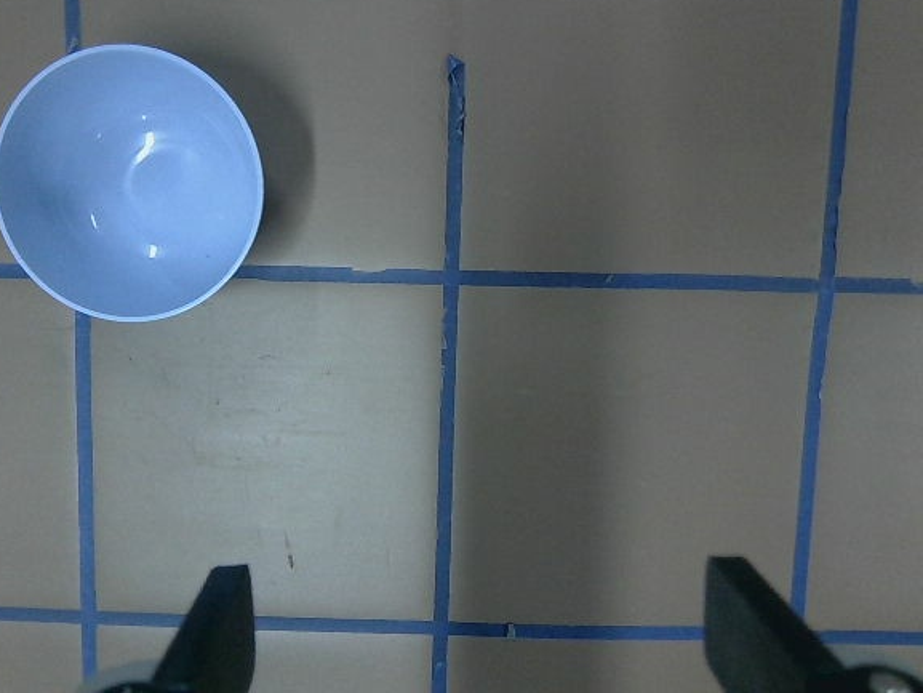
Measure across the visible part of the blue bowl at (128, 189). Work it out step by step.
Actual size ≈ 15.3 cm
Edges: (127, 45), (127, 320)
Size in pixels = 320 − 45 = 275 px
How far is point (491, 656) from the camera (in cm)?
51.0
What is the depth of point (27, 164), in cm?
42.6
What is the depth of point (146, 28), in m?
0.470
